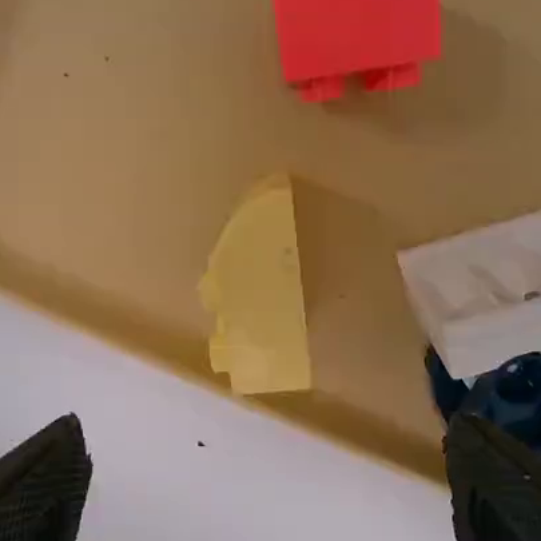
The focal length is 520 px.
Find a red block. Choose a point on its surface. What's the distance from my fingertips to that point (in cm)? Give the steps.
Where the fingertips would meet: pixel (267, 441), depth ≈ 9.5 cm
Red block: pixel (358, 24), depth ≈ 10.6 cm
Forward = object depth - fingertip depth = 10.6 - 9.5 = 1.1 cm
Right of the fingertips ≈ 1.9 cm
Down from the fingertips ≈ -8.1 cm
Total distance = sqrt(forward^2 + right^2 + down^2) = sqrt(1.1^2 + 1.9^2 + (-8.1)^2) = 8.4 cm
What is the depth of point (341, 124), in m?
0.142
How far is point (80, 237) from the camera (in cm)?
15.2
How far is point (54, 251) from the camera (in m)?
0.153
